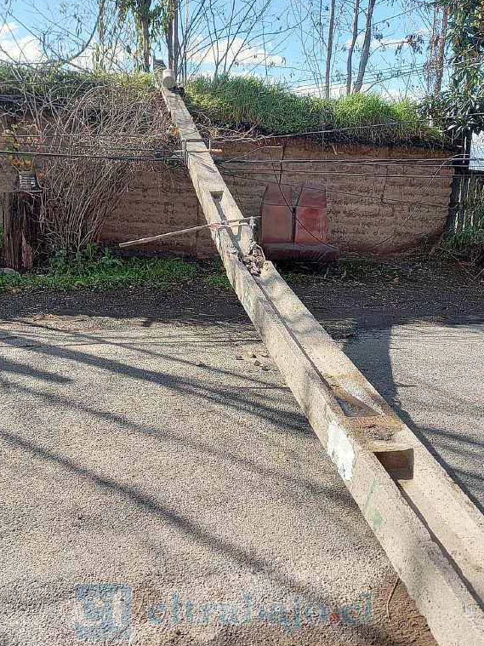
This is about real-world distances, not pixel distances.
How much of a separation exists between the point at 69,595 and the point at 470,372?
379 cm

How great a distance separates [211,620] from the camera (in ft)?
7.52

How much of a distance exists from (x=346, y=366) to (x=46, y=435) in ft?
6.07

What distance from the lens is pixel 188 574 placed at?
253cm

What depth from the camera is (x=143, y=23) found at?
9615mm

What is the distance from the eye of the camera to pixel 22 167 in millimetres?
7120

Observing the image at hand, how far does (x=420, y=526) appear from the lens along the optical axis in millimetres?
2158

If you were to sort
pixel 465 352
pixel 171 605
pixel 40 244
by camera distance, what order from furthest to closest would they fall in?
pixel 40 244 > pixel 465 352 > pixel 171 605

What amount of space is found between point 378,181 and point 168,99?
3330 millimetres

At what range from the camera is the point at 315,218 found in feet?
26.0

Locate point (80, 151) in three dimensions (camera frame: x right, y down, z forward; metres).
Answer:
(-1.92, -2.03, 7.14)

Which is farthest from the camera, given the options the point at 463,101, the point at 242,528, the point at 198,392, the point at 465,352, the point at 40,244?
the point at 463,101

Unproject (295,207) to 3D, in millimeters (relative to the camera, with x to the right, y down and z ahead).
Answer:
(707, -1529, 7955)

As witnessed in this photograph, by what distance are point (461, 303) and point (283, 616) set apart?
5962 mm

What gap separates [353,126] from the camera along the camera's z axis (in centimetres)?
881

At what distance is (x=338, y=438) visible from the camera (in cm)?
270

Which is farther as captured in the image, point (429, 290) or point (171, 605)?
point (429, 290)

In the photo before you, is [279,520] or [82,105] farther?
[82,105]

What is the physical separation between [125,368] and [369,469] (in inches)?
106

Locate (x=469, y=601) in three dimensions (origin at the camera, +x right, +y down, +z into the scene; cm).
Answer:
(71, 86, 186)

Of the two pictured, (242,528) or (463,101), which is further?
(463,101)

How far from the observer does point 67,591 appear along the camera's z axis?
2.39 metres

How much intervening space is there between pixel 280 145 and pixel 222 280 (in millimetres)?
2334
